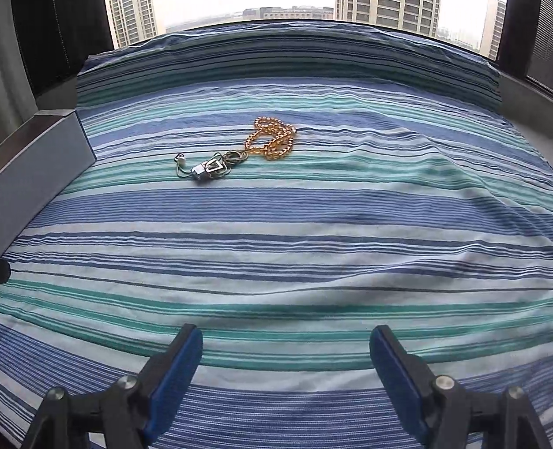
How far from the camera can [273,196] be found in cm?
28.0

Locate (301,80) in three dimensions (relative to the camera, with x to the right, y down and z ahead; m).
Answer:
(0.053, -0.325, 0.544)

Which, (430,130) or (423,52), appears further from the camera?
(423,52)

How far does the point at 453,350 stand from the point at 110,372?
266 mm

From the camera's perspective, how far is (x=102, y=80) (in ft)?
1.904

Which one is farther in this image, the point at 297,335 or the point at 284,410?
the point at 297,335

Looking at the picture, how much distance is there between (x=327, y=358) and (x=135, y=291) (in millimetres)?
167

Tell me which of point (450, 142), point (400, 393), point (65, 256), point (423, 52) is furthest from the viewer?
point (423, 52)

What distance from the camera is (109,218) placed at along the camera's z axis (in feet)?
0.901

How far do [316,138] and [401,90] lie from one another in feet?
1.098

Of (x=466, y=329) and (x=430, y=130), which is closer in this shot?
(x=466, y=329)

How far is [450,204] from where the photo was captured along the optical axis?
0.262 metres

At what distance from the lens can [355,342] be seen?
171 mm

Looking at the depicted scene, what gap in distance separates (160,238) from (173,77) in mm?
537

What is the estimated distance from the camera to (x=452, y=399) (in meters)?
0.055

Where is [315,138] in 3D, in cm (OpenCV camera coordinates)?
(5.2, -11.9, 35.6)

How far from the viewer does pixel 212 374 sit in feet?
0.528

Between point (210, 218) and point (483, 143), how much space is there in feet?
1.568

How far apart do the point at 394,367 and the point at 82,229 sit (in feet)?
1.109

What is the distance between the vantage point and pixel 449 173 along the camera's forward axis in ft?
0.954

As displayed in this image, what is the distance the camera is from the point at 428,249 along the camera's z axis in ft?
0.733

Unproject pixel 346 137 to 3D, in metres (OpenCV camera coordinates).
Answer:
(0.096, -0.122, 0.356)

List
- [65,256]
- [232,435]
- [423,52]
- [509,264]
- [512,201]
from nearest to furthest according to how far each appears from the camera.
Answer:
[232,435]
[509,264]
[65,256]
[512,201]
[423,52]
